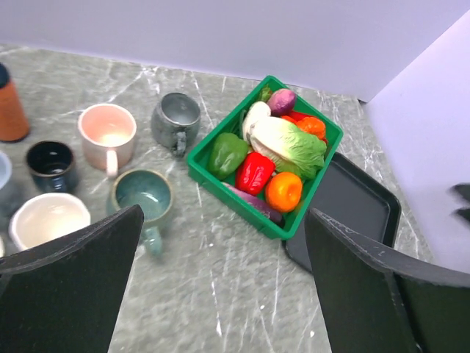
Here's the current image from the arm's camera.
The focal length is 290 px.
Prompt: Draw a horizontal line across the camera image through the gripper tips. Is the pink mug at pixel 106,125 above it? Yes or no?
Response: Yes.

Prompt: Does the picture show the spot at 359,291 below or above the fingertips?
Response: Below.

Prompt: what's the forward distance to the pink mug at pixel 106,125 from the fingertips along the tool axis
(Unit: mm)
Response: 312 mm.

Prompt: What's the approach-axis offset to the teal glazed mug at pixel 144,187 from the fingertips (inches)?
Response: 8.4 in.

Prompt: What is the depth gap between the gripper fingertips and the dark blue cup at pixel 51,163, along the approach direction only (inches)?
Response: 9.1 in.

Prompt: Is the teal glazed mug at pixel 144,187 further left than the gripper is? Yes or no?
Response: Yes.

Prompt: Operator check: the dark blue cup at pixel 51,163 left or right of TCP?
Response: Left.

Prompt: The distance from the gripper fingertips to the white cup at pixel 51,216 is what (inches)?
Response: 13.3 in.

